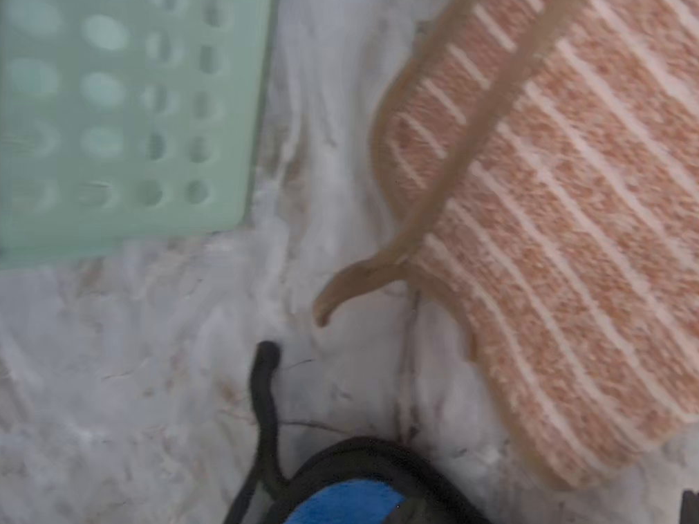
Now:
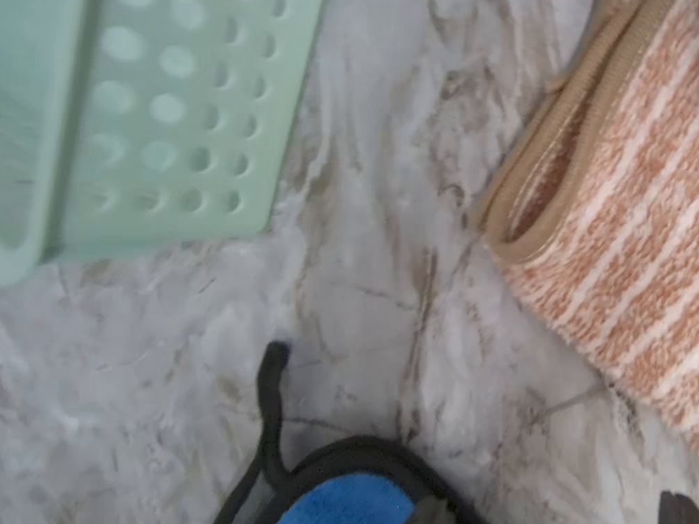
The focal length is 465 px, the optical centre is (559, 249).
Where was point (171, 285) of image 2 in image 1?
[161, 289]
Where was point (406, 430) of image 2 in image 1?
[407, 429]
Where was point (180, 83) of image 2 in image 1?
[112, 59]
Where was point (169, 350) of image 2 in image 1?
[166, 357]
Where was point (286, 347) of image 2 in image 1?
[277, 346]
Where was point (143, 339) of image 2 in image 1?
[141, 346]
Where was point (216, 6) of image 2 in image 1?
out of view
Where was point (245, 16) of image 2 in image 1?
out of view
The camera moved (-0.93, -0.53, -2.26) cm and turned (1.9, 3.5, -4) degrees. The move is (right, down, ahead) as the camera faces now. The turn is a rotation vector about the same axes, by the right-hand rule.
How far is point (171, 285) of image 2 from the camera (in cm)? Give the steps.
Match in image 1: (161, 289)
Lens distortion: small
With the camera's turn undone = (161, 289) rotated by (-1.9, -3.5, 4) degrees = (105, 277)
Parallax in x = 105 − 171 = -66 px
Pixels from centre = 105 − 559 = -454 px
Depth = (focal length × move right − pixels from centre × move ahead) ÷ parallax = (465 × (-0.93) − (-454) × (-2.26)) ÷ (-66) = (-432.45 − 1026.04) ÷ (-66) = -1458.49 ÷ (-66) = 22.1 cm
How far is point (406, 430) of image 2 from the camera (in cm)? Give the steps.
Match in image 1: (407, 429)
Lens distortion: small, but non-square pixels can throw off triangulation
Depth ≈ 18.9 cm
